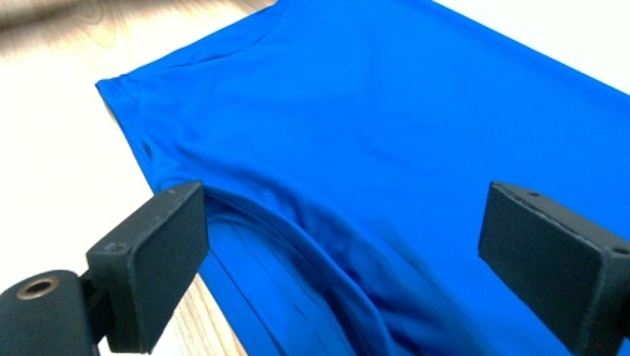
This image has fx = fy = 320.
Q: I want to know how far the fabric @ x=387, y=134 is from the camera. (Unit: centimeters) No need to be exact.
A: About 16 centimeters from the camera.
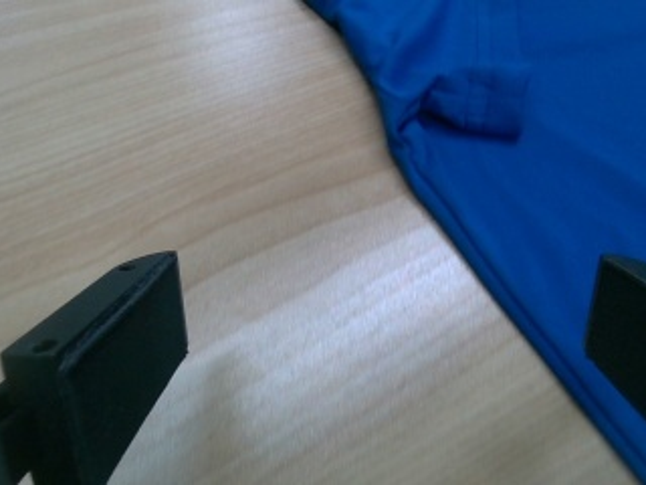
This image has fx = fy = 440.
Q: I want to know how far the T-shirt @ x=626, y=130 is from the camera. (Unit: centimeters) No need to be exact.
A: About 16 centimeters from the camera.
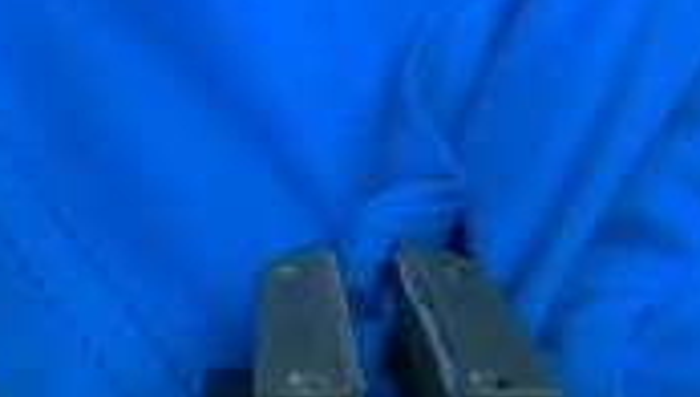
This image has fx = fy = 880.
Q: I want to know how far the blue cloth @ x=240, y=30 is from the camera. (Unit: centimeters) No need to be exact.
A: About 12 centimeters from the camera.
